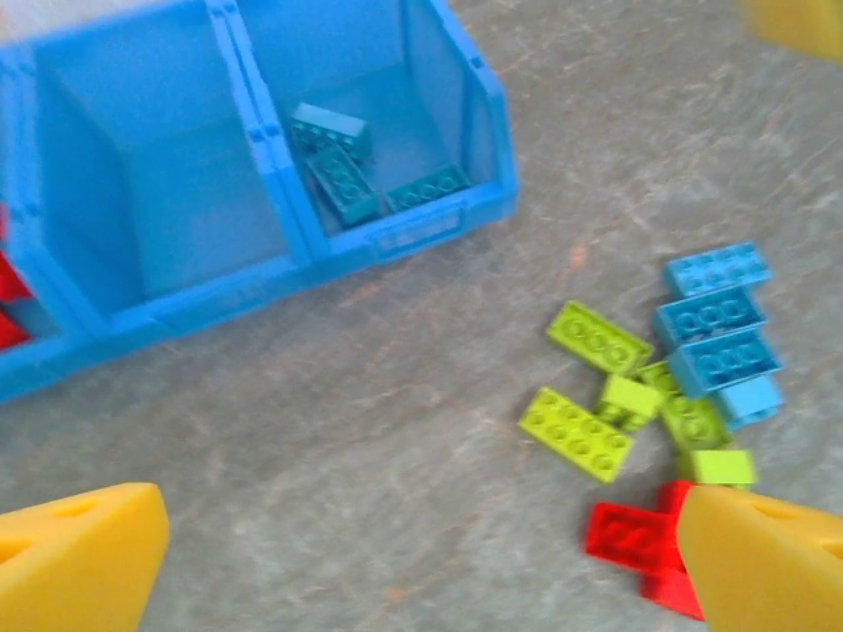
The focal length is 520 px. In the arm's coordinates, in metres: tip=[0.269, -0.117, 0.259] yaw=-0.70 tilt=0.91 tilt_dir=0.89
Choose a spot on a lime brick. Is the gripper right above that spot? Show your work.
Lime brick: at (555, 420)
Where the gripper would land: (438, 552)
Gap right in the image ≈ 0.076 m
Gap up in the image ≈ 0.076 m
Image right, in the arm's axes = (cos(yaw), sin(yaw)) = (cos(-0.70), sin(-0.70)) = (0.765, -0.644)
Image up, in the arm's axes = (-sin(yaw), cos(yaw)) = (0.644, 0.765)
Move = gap right × image right + gap up × image up = 0.076 × (0.765, -0.644) + 0.076 × (0.644, 0.765) = (0.107, 0.009) m
Target = tip + move = (0.269, -0.117) + (0.107, 0.009) = (0.376, -0.108) m
Distance to move = √(0.107² + 0.009²) = 0.107 m
Lined up (within 0.02 m)? 0.107 ≥ 0.02, so no
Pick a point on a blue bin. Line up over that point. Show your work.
Blue bin: at (167, 210)
Where the gripper would land: (438, 552)
Gap right in the image ≈ -0.227 m
Gap up in the image ≈ 0.270 m
Image right, in the arm's axes = (cos(yaw), sin(yaw)) = (cos(-0.70), sin(-0.70)) = (0.765, -0.644)
Image up, in the arm's axes = (-sin(yaw), cos(yaw)) = (0.644, 0.765)
Move = gap right × image right + gap up × image up = -0.227 × (0.765, -0.644) + 0.270 × (0.644, 0.765) = (0.000, 0.353) m
Target = tip + move = (0.269, -0.117) + (0.000, 0.353) = (0.269, 0.236) m
Distance to move = √(0.000² + 0.353²) = 0.353 m
Already lined up (within 0.02 m)? 0.353 ≥ 0.02, so no
